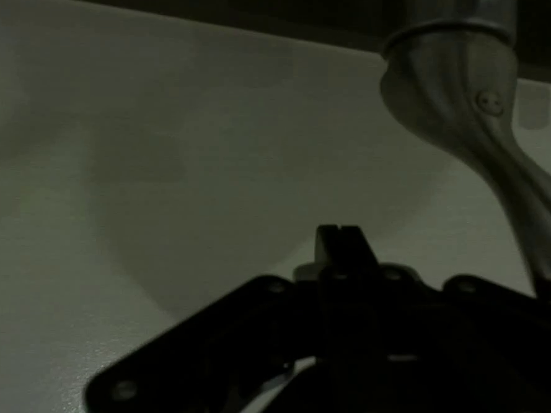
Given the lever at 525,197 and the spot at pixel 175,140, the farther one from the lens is the spot at pixel 175,140.
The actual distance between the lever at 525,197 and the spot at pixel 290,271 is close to 0.166 m.
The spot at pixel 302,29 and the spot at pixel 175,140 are 0.100 m apart.
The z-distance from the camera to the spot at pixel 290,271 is 0.274 m.
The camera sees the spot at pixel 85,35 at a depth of 0.249 m.
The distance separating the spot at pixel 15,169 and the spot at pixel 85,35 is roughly 0.082 m.
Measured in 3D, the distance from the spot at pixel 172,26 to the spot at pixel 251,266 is 0.146 m.
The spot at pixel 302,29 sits 0.270 m from the camera.
